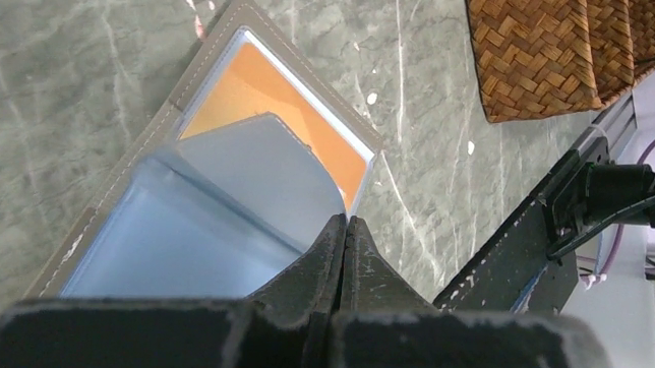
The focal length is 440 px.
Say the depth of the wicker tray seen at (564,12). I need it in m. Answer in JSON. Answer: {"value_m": 0.273}
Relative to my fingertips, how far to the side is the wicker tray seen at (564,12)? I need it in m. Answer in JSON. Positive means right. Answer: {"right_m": 0.127}
